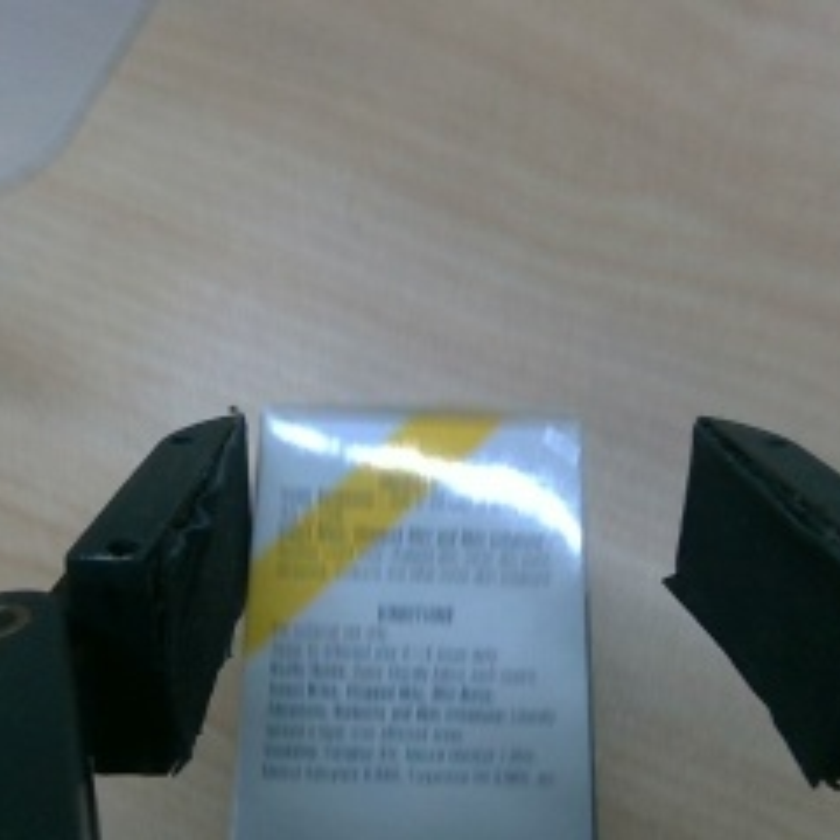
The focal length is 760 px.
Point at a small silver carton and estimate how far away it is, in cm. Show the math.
Position in the image: (414, 593)
Edge pixels: (246, 623), (586, 623)
Span in the image = 586 - 246 = 340 px
Physical span ~ 4.3 cm
Distance from the camera = focal length * physical span / span in the image = 760 * 4.3 / 340 = 9.6 cm
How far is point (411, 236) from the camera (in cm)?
16.6
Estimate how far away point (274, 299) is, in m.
0.160
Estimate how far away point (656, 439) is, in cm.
15.6
